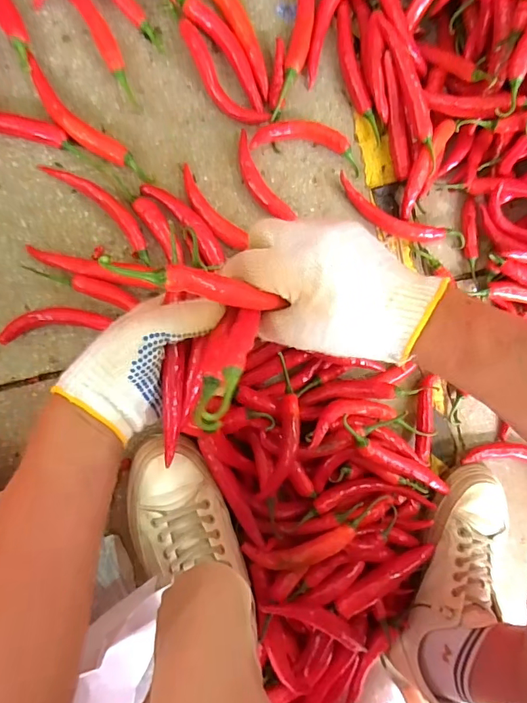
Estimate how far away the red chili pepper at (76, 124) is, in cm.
47.4
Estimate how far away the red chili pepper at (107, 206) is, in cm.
47.2
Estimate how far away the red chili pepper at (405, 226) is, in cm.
52.8
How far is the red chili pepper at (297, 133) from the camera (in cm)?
50.4
